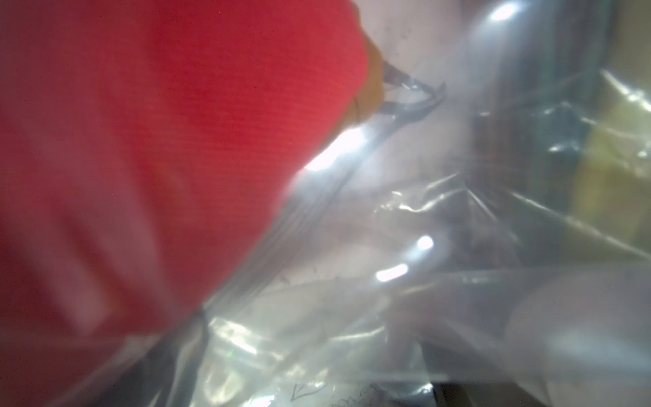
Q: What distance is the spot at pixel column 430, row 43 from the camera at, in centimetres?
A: 12.6 cm
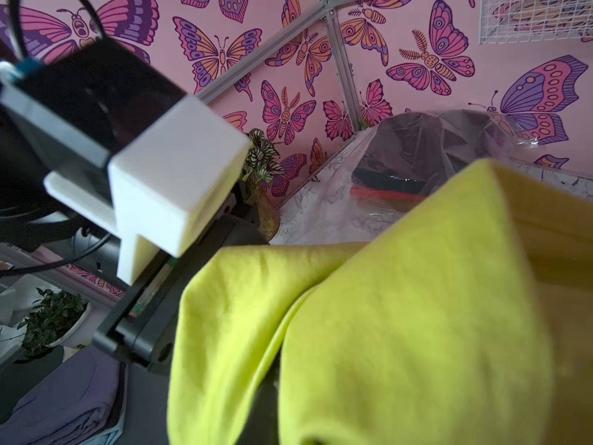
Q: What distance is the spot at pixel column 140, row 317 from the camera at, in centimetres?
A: 10.5 cm
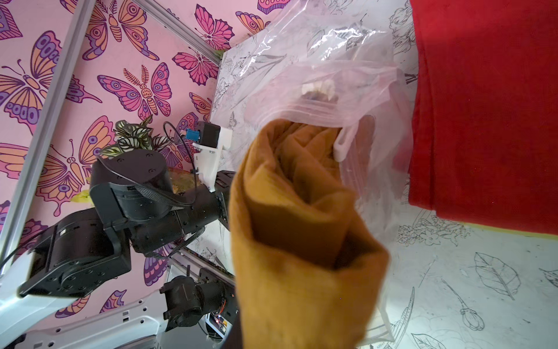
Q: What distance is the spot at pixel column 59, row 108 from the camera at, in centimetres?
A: 49.1 cm
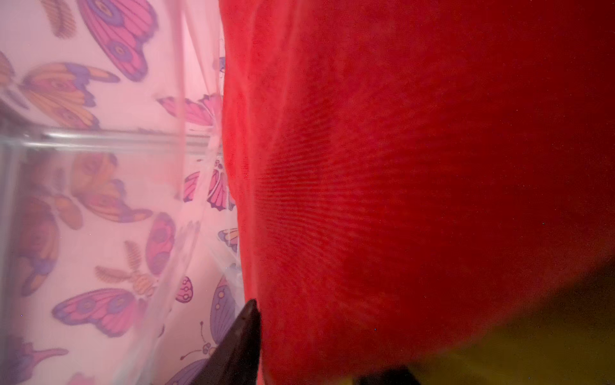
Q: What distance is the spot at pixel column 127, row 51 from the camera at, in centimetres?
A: 27.8 cm
